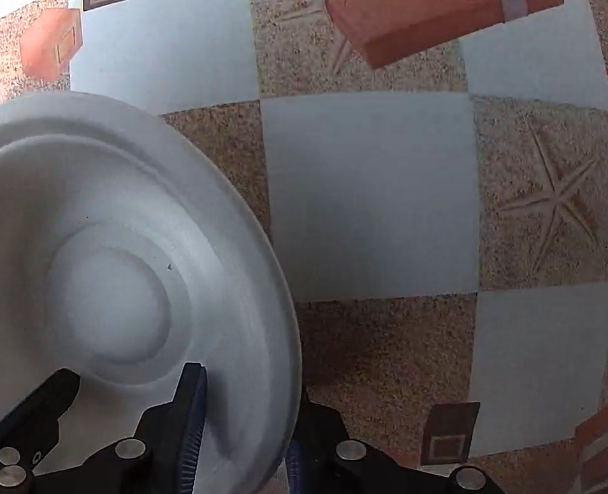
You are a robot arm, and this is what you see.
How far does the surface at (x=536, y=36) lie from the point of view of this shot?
4.7 inches
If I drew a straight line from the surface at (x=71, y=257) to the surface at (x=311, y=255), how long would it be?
3.4 inches
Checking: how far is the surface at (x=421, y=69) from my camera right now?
4.9 inches
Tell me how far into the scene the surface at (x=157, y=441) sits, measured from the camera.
2.8 inches
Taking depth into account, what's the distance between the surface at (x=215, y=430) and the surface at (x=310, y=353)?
1.9 inches
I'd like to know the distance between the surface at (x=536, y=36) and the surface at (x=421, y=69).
2.2 inches
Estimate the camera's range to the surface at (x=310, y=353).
5.4 inches
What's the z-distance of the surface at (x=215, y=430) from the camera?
3.9 inches
